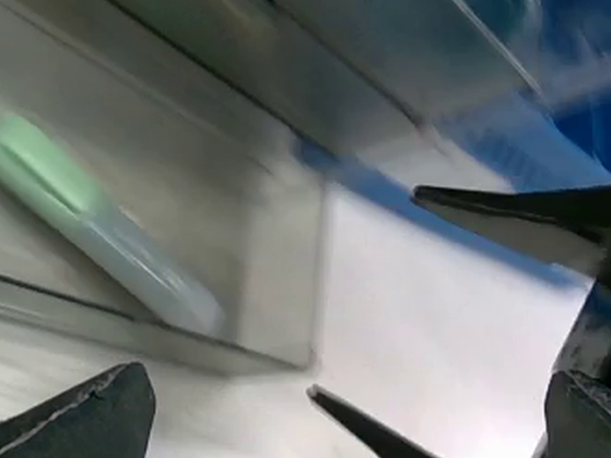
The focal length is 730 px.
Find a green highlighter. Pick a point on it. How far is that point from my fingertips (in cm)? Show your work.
Where the fingertips would meet: pixel (345, 383), depth ≈ 14.9 cm
Green highlighter: pixel (8, 147), depth ≈ 25.5 cm
Forward = object depth - fingertip depth = 25.5 - 14.9 = 10.6 cm
Right of the fingertips ≈ -12.3 cm
Down from the fingertips ≈ -7.1 cm
Distance = √(forward² + right² + down²) = √(10.6² + (-12.3)² + (-7.1)²) = 17.7 cm
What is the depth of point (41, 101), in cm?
29.0
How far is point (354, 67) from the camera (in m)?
0.273
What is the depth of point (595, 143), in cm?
41.3
